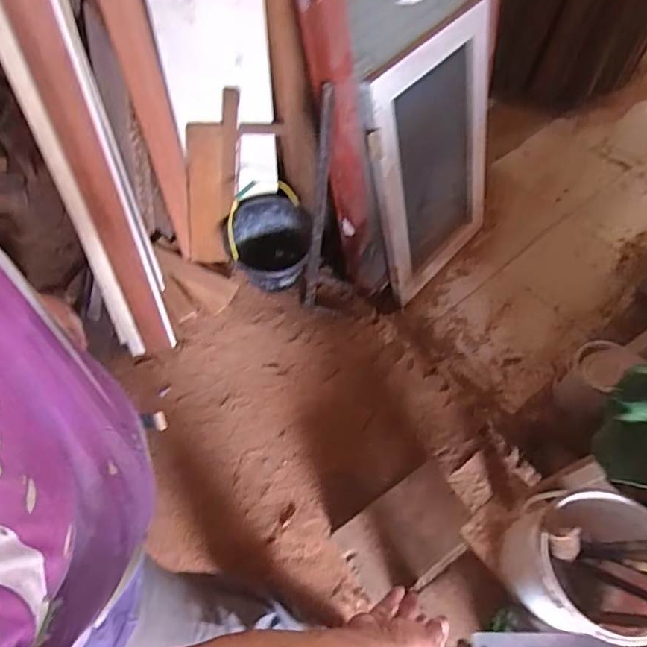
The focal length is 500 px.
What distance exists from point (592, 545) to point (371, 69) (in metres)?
1.14

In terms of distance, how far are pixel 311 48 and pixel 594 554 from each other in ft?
3.93

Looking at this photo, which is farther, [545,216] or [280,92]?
[545,216]

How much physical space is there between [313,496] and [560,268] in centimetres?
134.1

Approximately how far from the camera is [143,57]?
51.22 inches

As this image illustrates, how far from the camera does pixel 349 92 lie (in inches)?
48.05

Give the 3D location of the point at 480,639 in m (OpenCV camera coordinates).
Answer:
(0.223, 0.449, 0.720)

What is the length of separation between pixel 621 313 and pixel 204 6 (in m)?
1.68

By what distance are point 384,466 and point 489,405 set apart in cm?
53.7

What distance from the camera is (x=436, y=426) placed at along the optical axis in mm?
1454

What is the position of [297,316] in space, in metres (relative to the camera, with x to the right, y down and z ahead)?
(-0.088, -0.023, 1.641)

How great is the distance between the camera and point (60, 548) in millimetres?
257

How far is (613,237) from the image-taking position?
6.809 feet

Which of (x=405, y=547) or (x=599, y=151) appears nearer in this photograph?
(x=405, y=547)

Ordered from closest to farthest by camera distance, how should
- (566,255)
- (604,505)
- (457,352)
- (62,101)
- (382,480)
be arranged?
(604,505), (62,101), (382,480), (457,352), (566,255)

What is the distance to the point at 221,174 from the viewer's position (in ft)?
4.99

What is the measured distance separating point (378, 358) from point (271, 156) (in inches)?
28.26

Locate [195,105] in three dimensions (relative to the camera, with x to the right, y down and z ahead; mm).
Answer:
(-358, -610, 1386)

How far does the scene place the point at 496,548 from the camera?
33.63 inches

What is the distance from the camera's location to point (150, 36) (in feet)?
4.16

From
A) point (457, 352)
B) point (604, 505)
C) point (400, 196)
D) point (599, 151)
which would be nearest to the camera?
point (604, 505)

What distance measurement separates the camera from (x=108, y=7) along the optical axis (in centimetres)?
120.8

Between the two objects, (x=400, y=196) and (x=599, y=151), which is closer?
(x=400, y=196)
